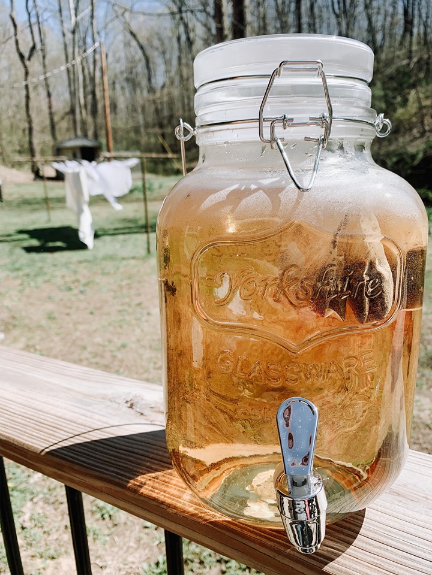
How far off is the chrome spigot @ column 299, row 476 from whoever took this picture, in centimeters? 47.3 cm.
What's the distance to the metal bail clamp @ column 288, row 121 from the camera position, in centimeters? 52.0 cm.
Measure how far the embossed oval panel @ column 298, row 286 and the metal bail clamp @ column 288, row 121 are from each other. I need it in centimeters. 11.7 cm.
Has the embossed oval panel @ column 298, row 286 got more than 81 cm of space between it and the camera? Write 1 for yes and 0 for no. 0
